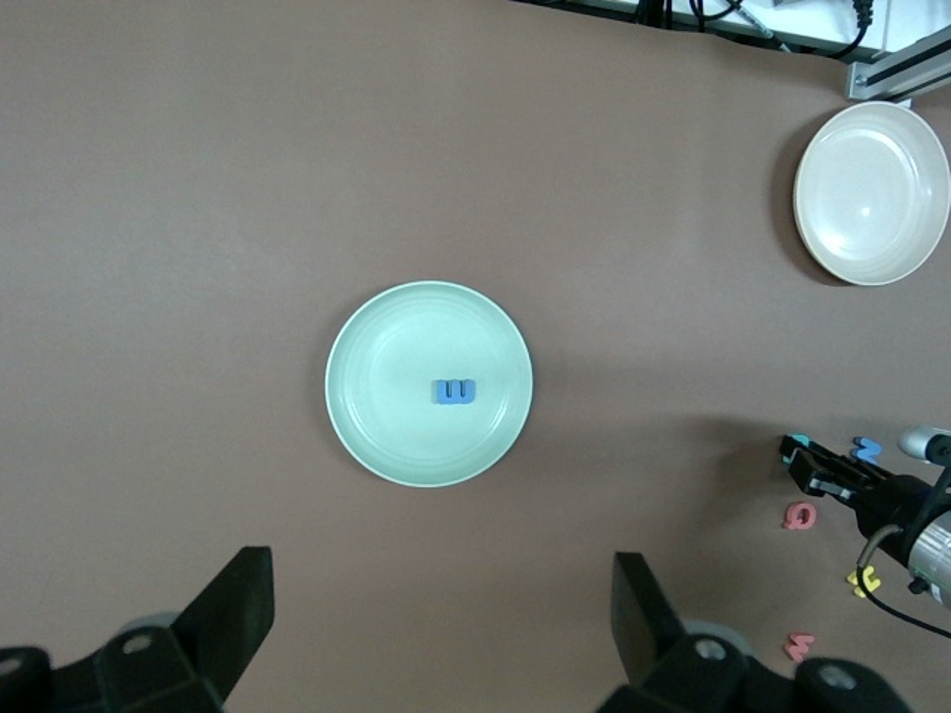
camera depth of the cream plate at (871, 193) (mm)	648
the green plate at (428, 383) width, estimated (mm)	200
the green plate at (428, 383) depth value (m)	0.57
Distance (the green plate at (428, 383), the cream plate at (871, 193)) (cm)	54
